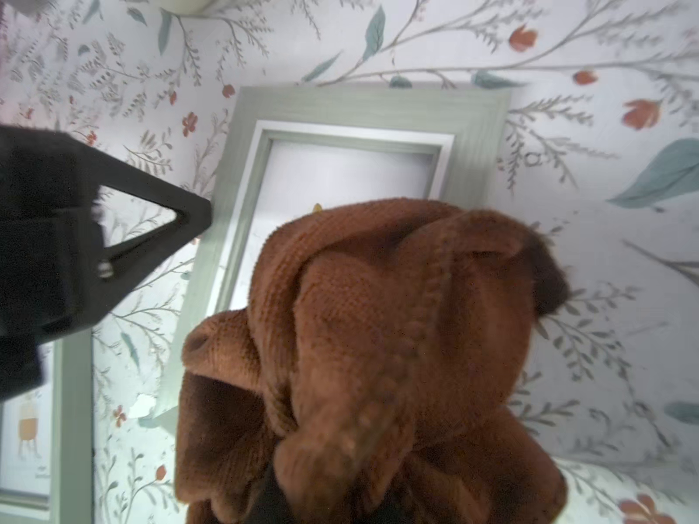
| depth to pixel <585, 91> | 13.1 cm |
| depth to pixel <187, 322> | 18.1 cm |
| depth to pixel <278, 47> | 18.7 cm |
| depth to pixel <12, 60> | 32.9 cm |
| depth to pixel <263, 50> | 19.1 cm |
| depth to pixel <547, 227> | 13.1 cm |
